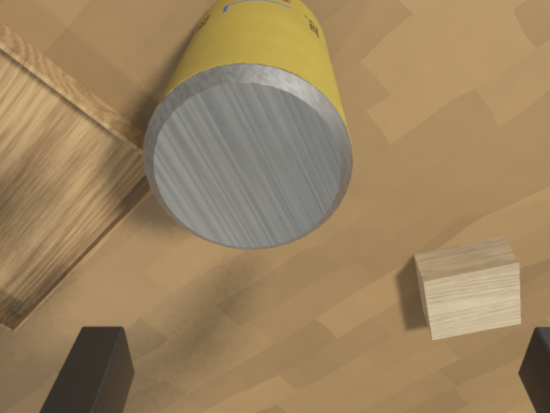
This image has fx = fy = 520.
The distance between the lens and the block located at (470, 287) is 0.313 meters.
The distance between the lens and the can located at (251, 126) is 0.154 meters.
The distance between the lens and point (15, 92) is 0.275 meters.
